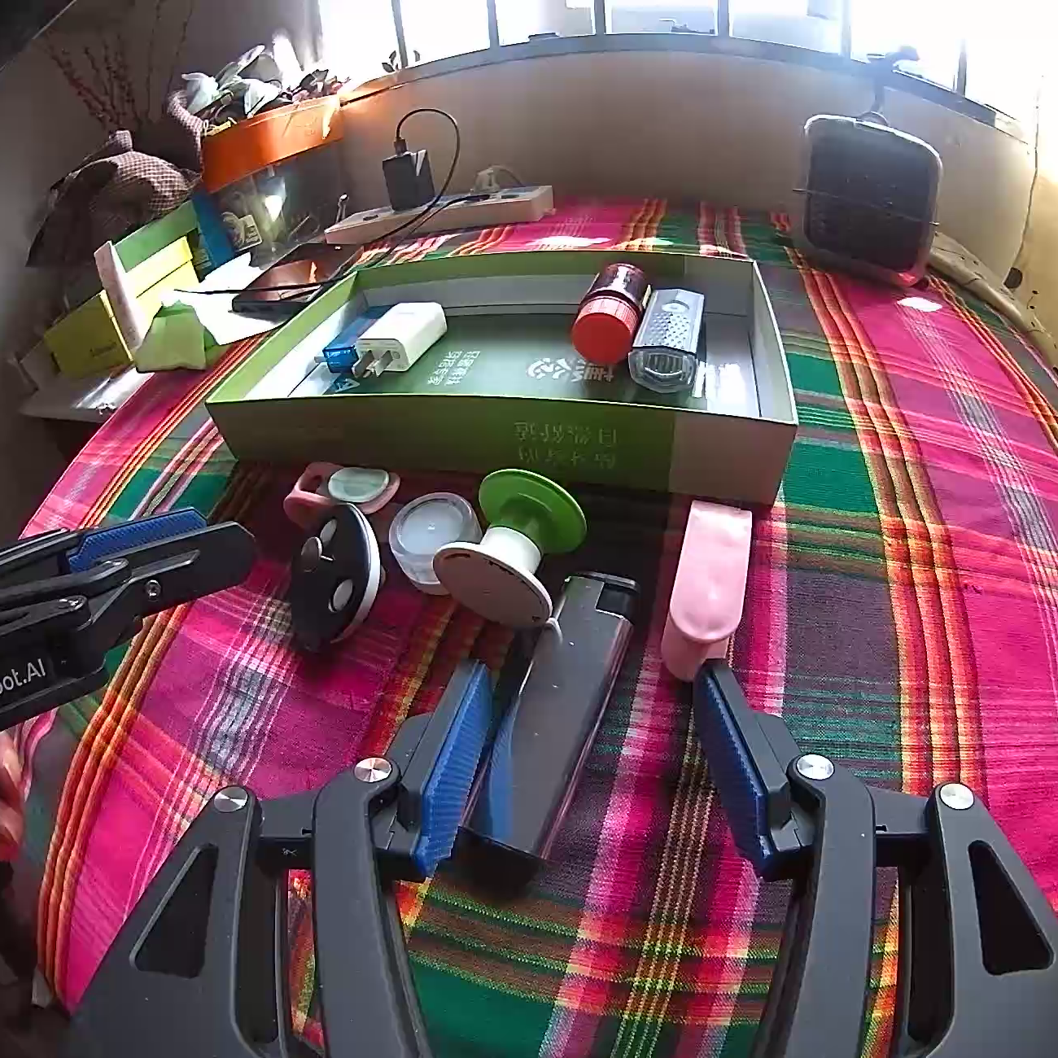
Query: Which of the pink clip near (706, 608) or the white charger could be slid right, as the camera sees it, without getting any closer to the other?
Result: The pink clip
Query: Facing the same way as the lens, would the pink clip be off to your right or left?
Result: Right
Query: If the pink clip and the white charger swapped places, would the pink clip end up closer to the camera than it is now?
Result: No
